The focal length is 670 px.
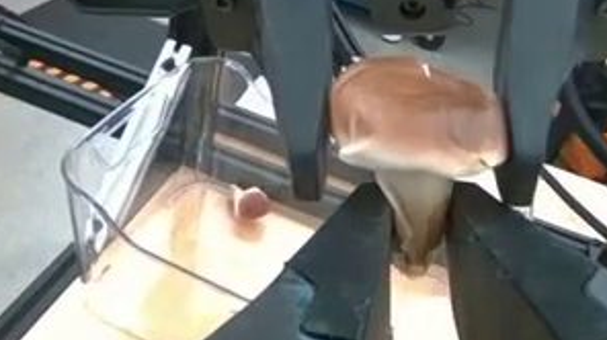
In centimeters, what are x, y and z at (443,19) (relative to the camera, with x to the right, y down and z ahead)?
(3.5, -3.8, 16.2)

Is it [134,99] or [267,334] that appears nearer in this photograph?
[267,334]

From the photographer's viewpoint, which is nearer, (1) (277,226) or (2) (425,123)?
(2) (425,123)

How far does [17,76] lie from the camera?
1.857ft

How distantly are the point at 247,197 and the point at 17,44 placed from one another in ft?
0.881

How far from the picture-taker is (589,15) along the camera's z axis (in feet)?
0.456

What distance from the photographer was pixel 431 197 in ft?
0.323

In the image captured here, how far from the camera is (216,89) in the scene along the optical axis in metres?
0.499

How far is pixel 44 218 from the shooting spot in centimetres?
150.4

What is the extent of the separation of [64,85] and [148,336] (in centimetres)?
24.9

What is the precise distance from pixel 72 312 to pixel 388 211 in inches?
14.54

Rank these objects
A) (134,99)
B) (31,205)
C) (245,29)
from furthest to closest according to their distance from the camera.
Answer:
1. (31,205)
2. (134,99)
3. (245,29)

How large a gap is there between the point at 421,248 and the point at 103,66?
0.526m

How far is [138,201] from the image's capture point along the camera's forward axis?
1.591 ft

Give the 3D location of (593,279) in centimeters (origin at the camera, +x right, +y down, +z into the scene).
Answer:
(3.1, 1.2, 7.1)

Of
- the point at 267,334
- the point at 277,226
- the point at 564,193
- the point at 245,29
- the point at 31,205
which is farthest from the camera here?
the point at 31,205

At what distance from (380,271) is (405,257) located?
1.23 inches

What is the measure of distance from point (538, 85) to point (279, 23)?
0.143 feet

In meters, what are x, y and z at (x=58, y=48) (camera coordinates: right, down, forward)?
(-0.215, -0.109, 0.594)

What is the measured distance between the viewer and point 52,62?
23.31 inches

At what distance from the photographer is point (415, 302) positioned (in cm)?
47.6

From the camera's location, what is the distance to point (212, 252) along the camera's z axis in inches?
18.82

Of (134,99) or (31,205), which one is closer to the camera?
(134,99)
